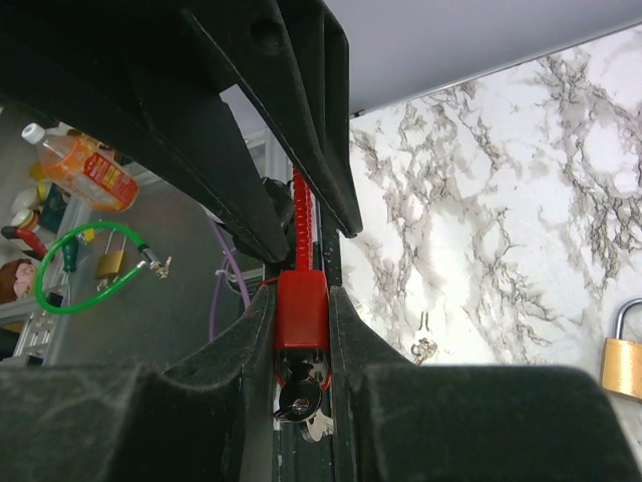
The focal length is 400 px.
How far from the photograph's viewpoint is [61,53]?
9.8 centimetres

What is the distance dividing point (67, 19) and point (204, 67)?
4.9cm

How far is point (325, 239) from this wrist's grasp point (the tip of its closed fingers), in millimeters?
425

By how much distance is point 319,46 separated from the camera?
13.3cm

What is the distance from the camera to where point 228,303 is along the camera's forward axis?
1.883 ft

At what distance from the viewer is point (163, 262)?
0.665 m

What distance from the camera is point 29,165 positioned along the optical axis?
2380 millimetres

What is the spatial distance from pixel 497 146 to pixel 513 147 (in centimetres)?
2.1

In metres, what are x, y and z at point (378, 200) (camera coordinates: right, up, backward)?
(0.079, 0.062, -0.569)

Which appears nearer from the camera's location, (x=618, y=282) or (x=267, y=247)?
(x=267, y=247)

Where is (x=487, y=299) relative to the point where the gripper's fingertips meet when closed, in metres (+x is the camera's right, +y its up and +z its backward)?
(0.191, -0.044, -0.296)

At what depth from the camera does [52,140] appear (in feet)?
2.181

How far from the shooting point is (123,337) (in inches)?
24.35

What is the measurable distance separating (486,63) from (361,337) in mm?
693

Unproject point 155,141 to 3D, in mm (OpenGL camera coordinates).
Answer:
(-52, 31, -121)

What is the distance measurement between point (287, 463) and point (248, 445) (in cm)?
43.0

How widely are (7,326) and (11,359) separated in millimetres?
116

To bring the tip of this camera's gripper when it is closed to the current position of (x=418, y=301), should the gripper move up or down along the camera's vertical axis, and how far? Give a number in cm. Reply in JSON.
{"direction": "down", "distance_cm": 5.1}

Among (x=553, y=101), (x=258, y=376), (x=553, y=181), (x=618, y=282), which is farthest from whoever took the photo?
(x=553, y=101)

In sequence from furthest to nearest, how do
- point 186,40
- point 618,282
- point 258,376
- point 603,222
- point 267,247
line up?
point 603,222 > point 618,282 > point 267,247 > point 186,40 > point 258,376

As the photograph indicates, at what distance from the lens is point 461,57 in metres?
0.640

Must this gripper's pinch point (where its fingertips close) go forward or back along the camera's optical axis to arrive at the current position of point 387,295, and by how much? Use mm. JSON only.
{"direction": "forward", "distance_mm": 343}

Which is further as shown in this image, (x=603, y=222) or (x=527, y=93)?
(x=527, y=93)

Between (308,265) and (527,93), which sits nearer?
(308,265)

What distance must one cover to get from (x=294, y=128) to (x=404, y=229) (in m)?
0.427

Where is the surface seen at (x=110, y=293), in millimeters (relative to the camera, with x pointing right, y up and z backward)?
(-352, -84, -647)

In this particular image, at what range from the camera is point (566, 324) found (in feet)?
1.322
